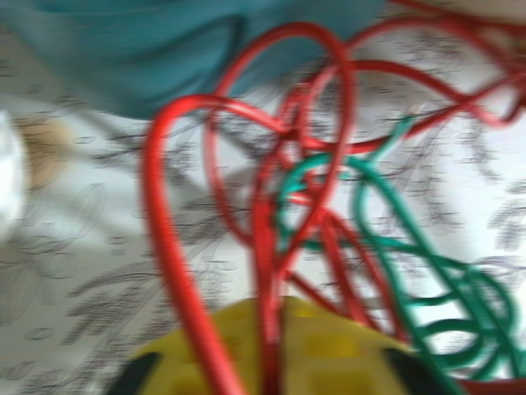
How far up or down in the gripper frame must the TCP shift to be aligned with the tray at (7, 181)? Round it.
4 centimetres up

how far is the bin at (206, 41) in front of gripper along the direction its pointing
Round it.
Approximately 3 centimetres

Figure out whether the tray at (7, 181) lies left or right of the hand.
Left

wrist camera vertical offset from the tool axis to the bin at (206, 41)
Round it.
7 centimetres up

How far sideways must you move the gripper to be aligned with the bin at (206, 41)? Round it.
2 centimetres to the left

